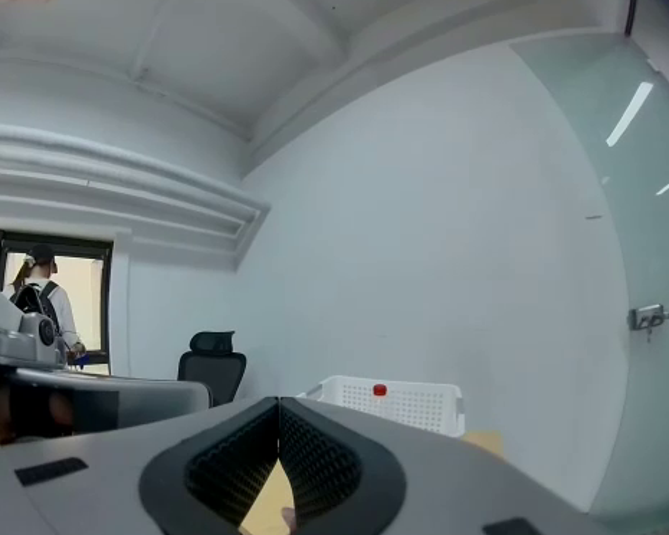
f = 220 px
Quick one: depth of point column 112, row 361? 0.86 metres
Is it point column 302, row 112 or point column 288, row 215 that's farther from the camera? point column 302, row 112
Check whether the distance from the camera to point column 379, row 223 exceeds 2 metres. nope
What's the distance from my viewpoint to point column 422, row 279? 1.05 metres
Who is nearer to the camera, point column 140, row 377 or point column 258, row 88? point column 140, row 377
